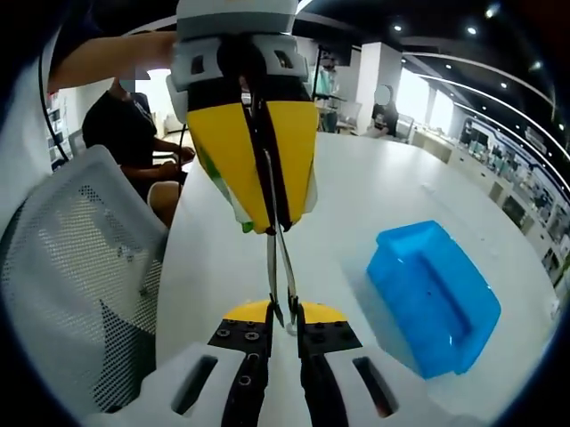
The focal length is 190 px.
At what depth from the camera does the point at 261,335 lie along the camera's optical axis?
69 millimetres

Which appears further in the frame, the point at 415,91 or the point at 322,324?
the point at 415,91

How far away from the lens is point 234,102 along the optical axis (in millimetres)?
61

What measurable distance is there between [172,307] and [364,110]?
4.208m

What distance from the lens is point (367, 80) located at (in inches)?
116.97

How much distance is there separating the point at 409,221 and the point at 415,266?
11.0 centimetres

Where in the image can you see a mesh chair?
(80, 267)

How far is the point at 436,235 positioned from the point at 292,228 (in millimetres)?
203

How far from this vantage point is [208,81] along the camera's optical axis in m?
0.062

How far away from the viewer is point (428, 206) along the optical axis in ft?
1.092

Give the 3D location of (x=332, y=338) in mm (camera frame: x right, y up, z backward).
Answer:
(20, -52, -68)

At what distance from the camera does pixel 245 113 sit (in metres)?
0.061

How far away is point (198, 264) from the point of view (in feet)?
0.623

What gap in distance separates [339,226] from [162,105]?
13.602ft

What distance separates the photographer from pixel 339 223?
265 millimetres

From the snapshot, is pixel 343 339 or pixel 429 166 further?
pixel 429 166

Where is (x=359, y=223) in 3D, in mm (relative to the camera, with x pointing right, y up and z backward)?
(110, -8, -268)

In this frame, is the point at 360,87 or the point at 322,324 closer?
the point at 322,324
